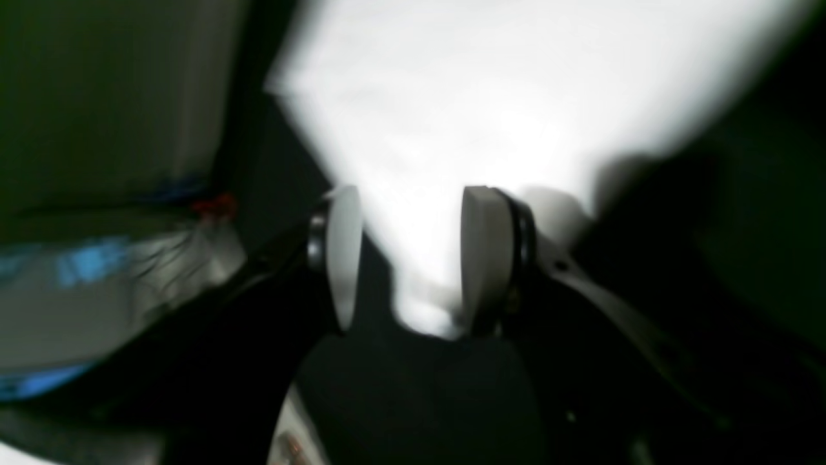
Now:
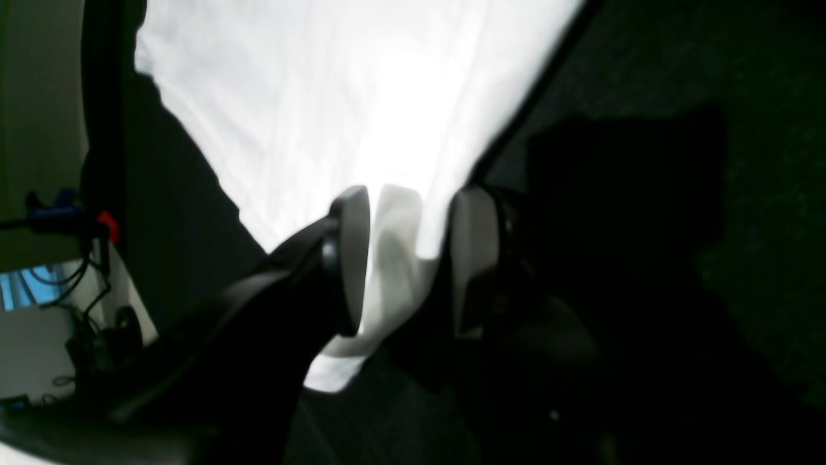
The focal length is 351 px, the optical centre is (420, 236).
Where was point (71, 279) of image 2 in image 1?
[181, 245]
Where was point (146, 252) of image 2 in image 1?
[267, 228]
